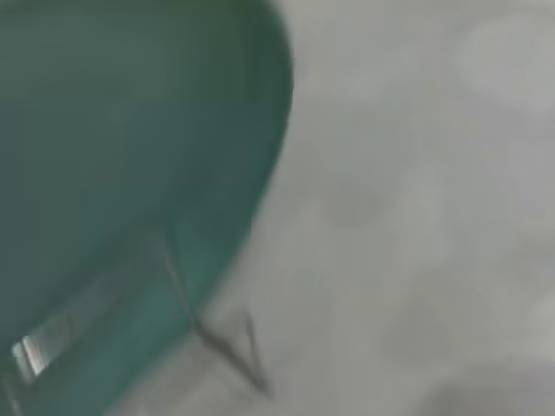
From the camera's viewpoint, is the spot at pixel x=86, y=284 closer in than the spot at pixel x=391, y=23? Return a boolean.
true
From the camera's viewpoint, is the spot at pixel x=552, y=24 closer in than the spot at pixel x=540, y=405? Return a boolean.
false
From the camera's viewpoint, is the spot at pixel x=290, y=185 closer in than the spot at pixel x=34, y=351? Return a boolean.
false
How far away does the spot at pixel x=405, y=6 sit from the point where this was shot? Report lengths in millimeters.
approx. 449mm
